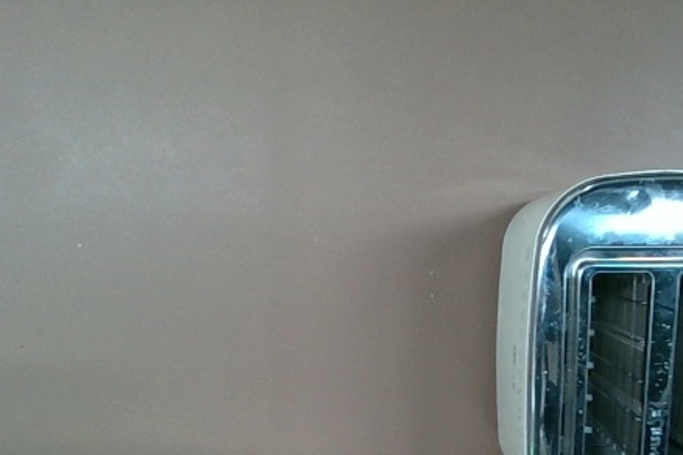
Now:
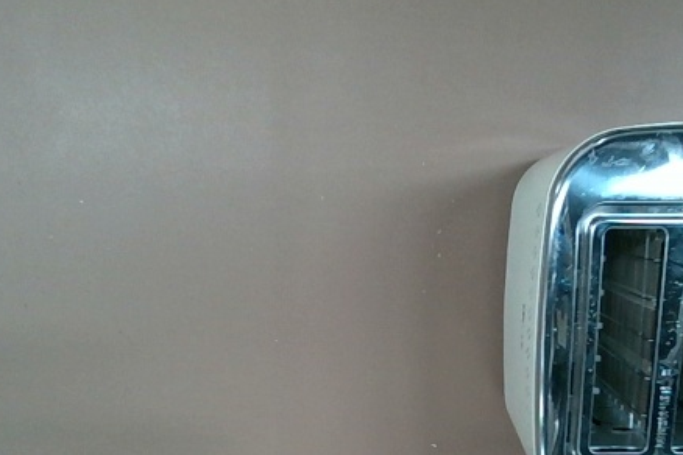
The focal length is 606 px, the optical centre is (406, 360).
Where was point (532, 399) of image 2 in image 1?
[524, 440]
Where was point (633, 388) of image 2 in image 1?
[625, 428]
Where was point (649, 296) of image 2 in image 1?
[638, 338]
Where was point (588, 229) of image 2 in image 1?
[576, 274]
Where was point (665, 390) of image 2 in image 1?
[655, 431]
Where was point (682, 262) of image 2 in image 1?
[668, 305]
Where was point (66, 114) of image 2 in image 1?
[66, 160]
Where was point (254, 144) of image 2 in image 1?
[250, 188]
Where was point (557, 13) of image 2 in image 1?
[543, 63]
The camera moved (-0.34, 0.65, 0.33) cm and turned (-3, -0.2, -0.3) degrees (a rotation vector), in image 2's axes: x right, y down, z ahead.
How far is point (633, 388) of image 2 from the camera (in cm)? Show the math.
In image 1: (625, 428)
Lens distortion: small
With the camera's turn undone = (625, 428) rotated by (3, 0.2, 0.3) degrees = (626, 397)
Disparity in y = 397 - 388 = 9 px, too small to triangulate
Depth by eye: about 39.7 cm
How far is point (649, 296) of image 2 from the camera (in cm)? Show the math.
In image 1: (638, 338)
Lens distortion: small
With the camera's turn undone = (638, 338) rotated by (3, 0.2, 0.3) degrees = (641, 307)
Disparity in y = 307 - 296 = 11 px
Pixels from centre = 307 - 360 = -53 px
Depth = (focal length * move down - pixels from centre * move ahead) / disparity = (606 * 0.65 - (-53) * 0.33) / 11 = (393.9 - (-17.49)) / 11 = 411.39 / 11 = 37.4 cm
